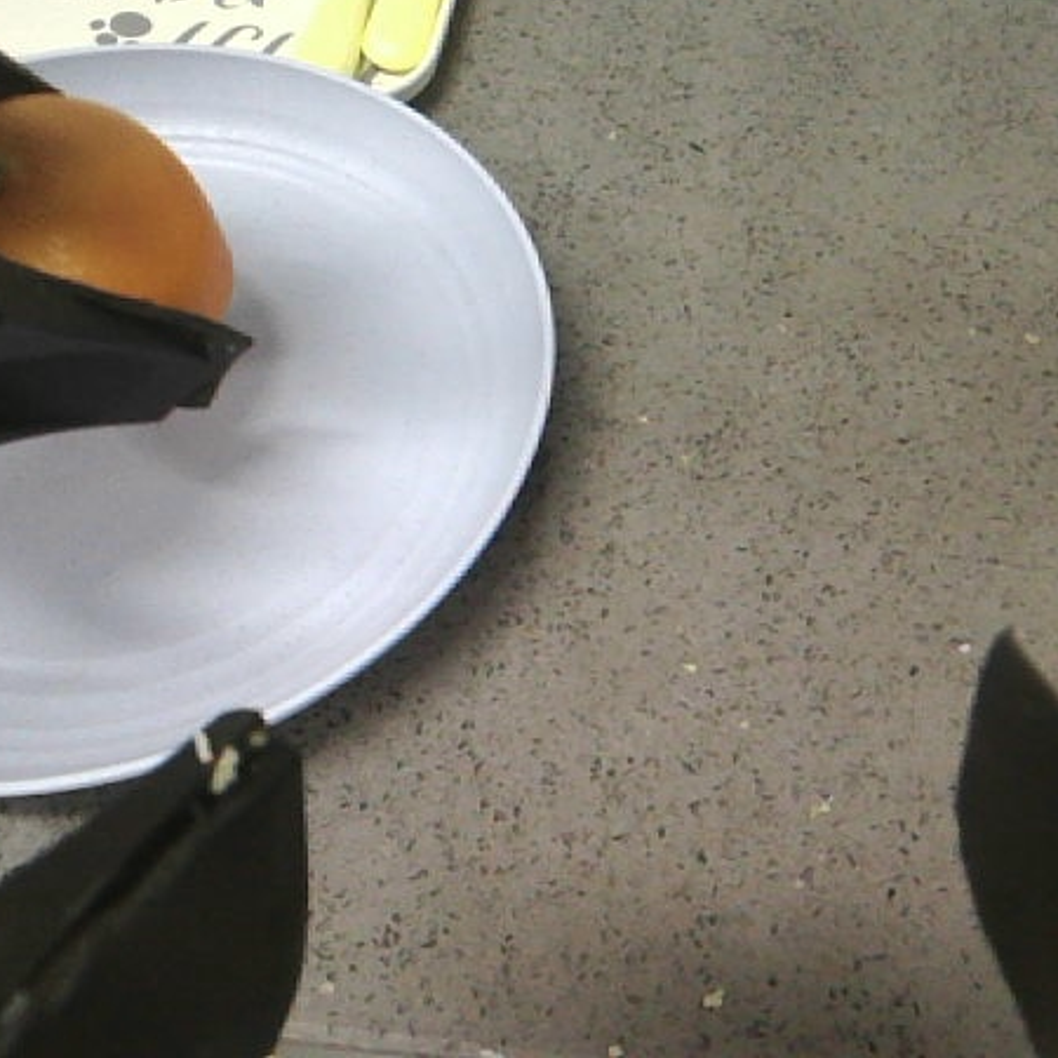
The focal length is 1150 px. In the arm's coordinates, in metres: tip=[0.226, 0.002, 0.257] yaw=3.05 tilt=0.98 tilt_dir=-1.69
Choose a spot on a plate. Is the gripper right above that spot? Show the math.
Plate: at (78, 593)
Going straight down, the gripper lands at: (604, 1043)
Offset right in the picture ≈ -0.127 m
Offset up in the picture ≈ 0.099 m
Picture right, in the arm's axes = (cos(yaw), sin(yaw)) = (cos(3.05), sin(3.05)) = (-0.996, 0.091)
Picture up, in the arm's axes = (-sin(yaw), cos(yaw)) = (-0.091, -0.996)
Move = offset right · picture right + offset up · picture up = -0.127 · (-0.996, 0.091) + 0.099 · (-0.091, -0.996) = (0.117, -0.110) m
New position = tip + move = (0.226, 0.002) + (0.117, -0.110) = (0.343, -0.108) m
Length of the move = √(0.117² + (-0.110)²) = 0.161 m
Lined up (within 0.02 m)? 0.161 ≥ 0.02, so no
